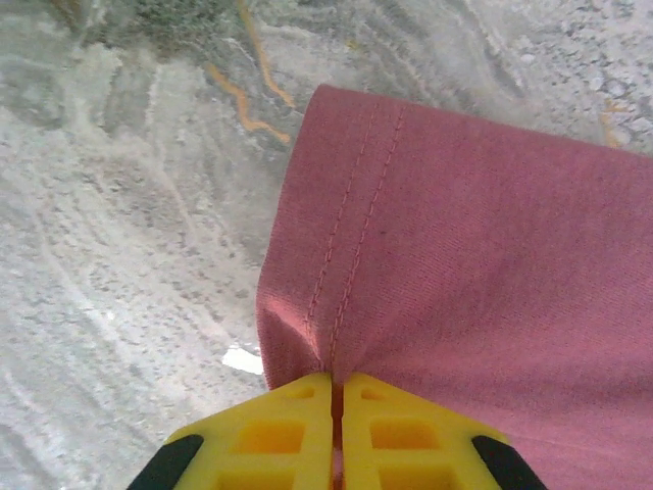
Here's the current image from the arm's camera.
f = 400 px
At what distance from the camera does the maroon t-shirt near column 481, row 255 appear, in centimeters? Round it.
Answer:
Close to 10 centimeters.
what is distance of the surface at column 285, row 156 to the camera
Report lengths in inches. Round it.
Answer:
Looks like 4 inches.
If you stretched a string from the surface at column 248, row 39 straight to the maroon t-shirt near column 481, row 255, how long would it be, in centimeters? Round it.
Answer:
Estimated: 8 centimeters.
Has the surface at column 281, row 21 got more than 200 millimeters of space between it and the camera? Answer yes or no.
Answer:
no
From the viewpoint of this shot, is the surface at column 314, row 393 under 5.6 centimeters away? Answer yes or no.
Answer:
no
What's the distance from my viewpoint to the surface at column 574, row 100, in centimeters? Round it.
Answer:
Around 10 centimeters.
